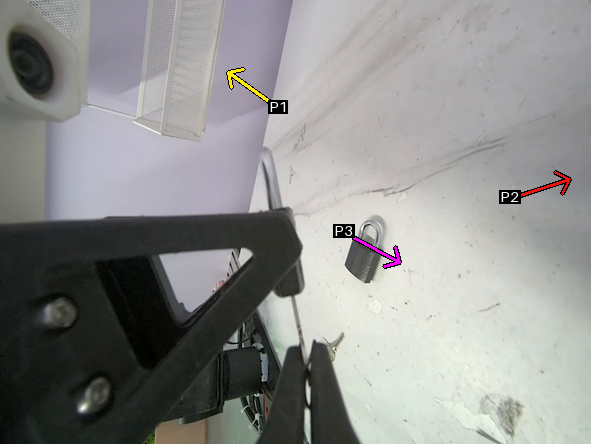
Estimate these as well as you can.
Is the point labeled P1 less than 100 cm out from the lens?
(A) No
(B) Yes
B
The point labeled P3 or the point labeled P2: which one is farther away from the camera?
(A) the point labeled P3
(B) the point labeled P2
A
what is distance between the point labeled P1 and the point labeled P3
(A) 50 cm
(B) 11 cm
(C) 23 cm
A
